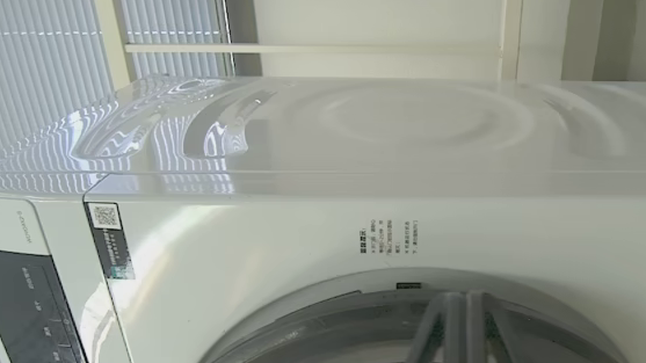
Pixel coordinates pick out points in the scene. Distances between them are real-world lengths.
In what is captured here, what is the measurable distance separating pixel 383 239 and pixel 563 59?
0.889 meters

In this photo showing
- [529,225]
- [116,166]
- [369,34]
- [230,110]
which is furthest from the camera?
[369,34]

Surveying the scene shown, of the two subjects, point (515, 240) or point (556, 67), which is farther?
point (556, 67)

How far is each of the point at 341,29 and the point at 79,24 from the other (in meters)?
0.520

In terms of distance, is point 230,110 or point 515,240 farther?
point 230,110

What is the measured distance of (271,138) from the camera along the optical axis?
48.8 cm

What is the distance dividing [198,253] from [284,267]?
0.062 meters

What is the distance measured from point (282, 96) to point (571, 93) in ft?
0.971

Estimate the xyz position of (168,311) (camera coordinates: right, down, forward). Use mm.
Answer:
(-117, 102, 470)

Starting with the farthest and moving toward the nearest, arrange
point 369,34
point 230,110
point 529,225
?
point 369,34, point 230,110, point 529,225

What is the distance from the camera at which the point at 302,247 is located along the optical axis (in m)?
0.430

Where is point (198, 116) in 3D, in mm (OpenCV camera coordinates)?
(-111, -59, 567)

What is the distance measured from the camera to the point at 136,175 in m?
0.461

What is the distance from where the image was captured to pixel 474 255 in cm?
41.5

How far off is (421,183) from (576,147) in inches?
5.41

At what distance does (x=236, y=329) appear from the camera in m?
0.470

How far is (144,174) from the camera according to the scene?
1.520 feet

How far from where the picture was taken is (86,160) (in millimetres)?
496

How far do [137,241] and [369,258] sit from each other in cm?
16.8

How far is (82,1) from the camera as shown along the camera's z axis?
1.230 m

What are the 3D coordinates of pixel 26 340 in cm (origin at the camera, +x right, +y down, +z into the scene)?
(-23.8, 13.1, 50.9)

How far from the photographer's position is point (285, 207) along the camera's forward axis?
41.5cm
